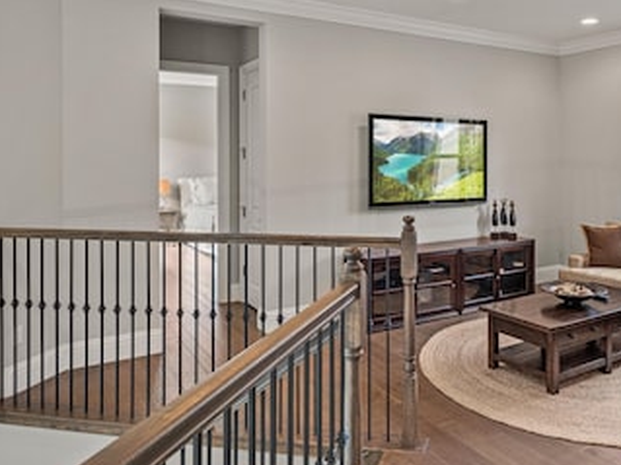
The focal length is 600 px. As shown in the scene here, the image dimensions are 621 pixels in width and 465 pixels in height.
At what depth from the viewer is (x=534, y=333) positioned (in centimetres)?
367

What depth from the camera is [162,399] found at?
3.78 meters

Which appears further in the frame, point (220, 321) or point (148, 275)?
point (220, 321)

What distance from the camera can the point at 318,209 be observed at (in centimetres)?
521

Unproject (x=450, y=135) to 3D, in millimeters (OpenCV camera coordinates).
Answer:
(1393, -966, 5692)

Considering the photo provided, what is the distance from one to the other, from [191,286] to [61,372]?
228 cm

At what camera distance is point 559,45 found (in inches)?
247

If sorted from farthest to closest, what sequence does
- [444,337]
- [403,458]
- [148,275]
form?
[444,337], [148,275], [403,458]

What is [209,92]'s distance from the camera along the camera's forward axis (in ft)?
32.4

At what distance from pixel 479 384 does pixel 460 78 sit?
3.23 metres

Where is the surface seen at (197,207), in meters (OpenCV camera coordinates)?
(-1.66, -0.42, 9.41)

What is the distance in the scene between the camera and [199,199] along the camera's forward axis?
9.39 m

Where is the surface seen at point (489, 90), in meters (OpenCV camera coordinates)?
(1.89, -1.50, 5.97)

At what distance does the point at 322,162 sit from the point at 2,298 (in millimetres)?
2476

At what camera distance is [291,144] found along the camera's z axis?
5.01m

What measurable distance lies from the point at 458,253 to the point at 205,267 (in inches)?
134

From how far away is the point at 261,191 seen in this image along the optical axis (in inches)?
198

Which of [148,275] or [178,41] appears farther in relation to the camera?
[178,41]

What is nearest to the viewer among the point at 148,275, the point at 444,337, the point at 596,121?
the point at 148,275

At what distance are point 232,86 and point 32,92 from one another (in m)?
2.05

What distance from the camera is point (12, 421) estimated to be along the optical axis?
3853 millimetres

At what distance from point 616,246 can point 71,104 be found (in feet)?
15.1

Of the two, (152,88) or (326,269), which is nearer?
(152,88)
